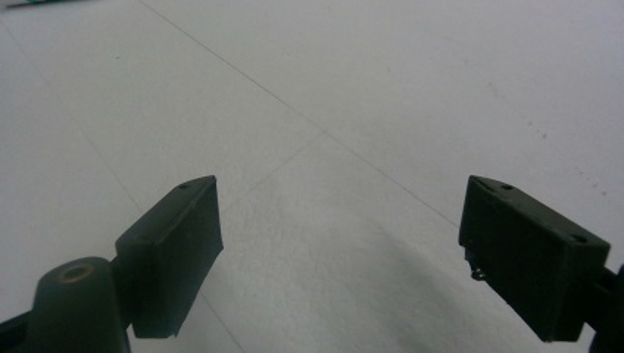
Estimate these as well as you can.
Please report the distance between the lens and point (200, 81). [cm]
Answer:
19.9 centimetres
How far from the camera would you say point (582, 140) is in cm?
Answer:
15.7 centimetres
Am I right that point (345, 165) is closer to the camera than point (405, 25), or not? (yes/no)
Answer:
yes
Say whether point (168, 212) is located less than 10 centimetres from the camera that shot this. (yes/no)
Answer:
yes
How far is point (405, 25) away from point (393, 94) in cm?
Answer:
6.9 centimetres
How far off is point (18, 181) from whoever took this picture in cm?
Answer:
16.5 centimetres
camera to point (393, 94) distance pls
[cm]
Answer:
18.2 centimetres
